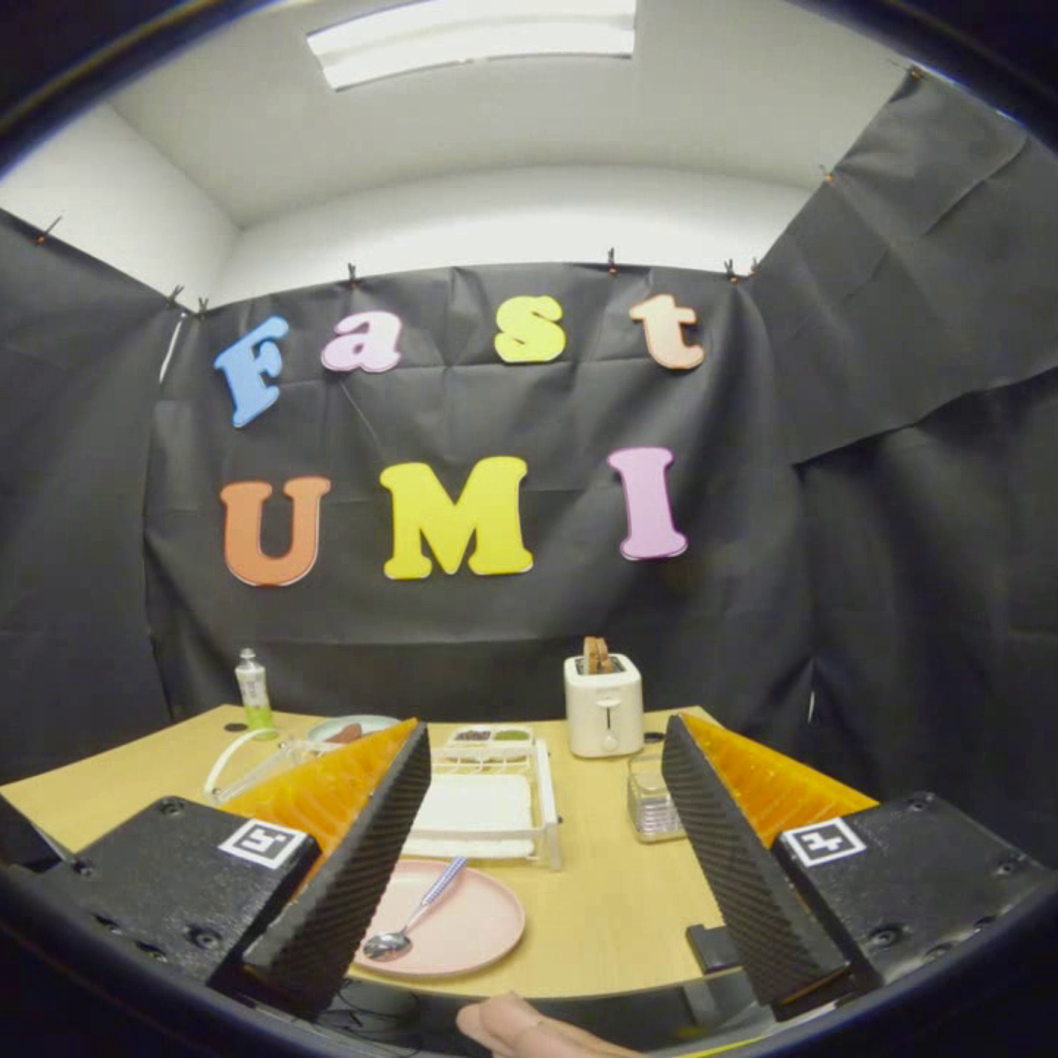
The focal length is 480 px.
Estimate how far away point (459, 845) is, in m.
0.403
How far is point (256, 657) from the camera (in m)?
0.987
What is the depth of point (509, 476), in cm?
111.8
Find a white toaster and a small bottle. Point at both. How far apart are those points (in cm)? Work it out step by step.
White toaster: pixel (600, 695), depth ≈ 71.5 cm
Small bottle: pixel (253, 685), depth ≈ 72.6 cm
Offset across the image ≈ 64.1 cm
Depth offset = 72.6 - 71.5 = 1.1 cm
Distance = sqrt(offset across the image^2 + depth offset^2) = sqrt(64.1^2 + 1.1^2) = 64.1 cm
